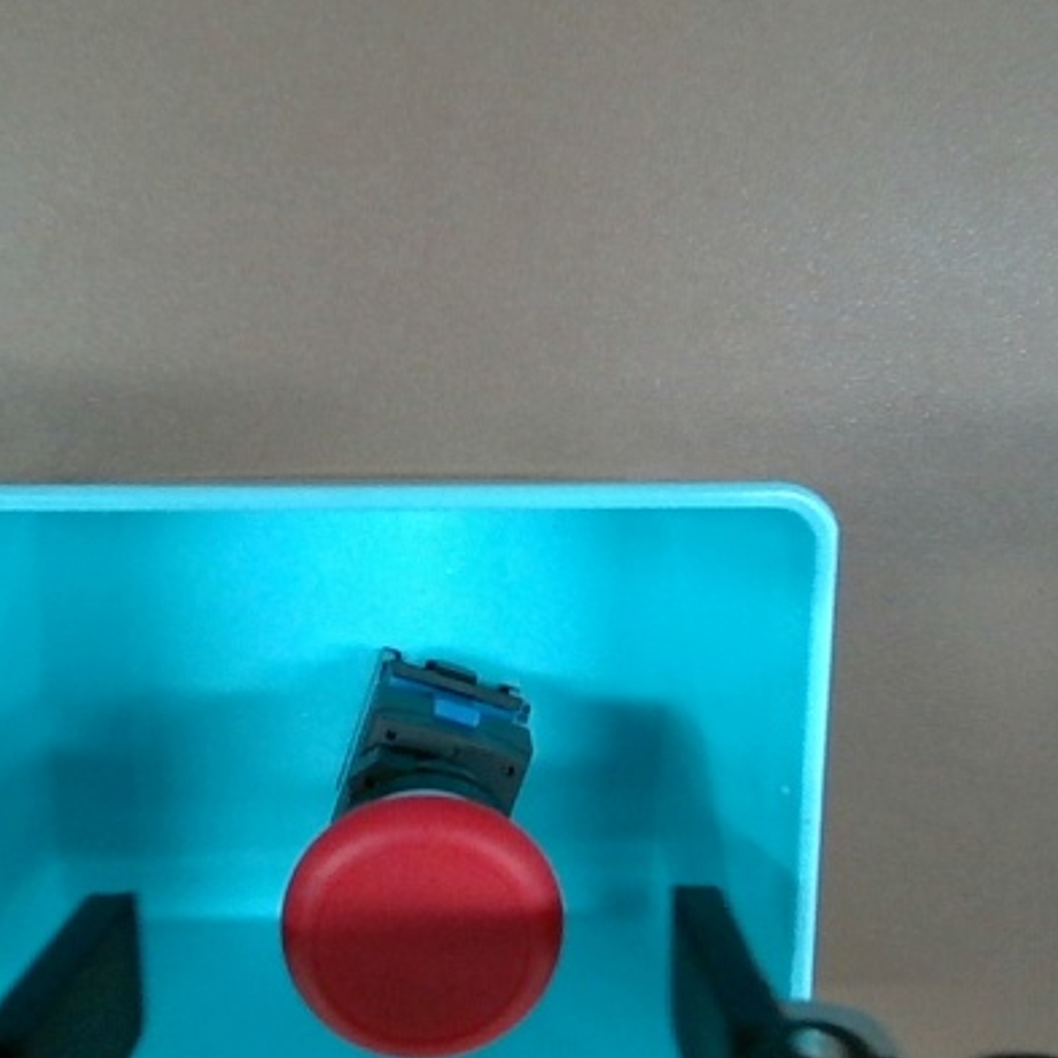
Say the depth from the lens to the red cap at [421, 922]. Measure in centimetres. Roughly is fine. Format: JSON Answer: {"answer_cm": 14}
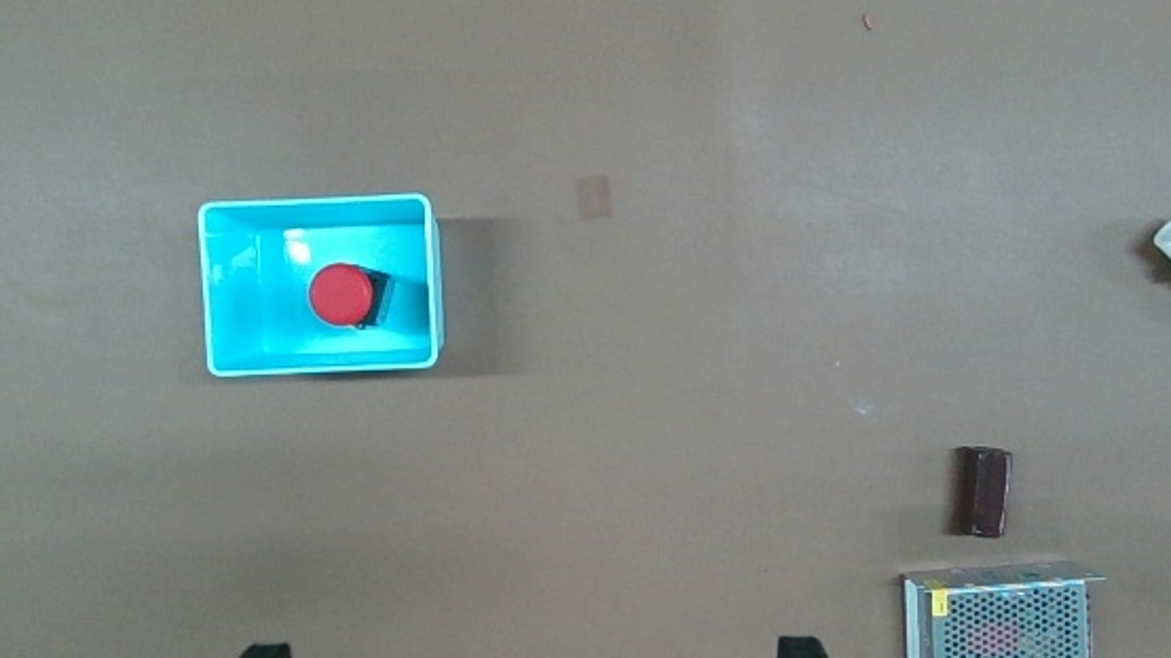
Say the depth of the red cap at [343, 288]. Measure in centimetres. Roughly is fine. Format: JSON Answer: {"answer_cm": 50}
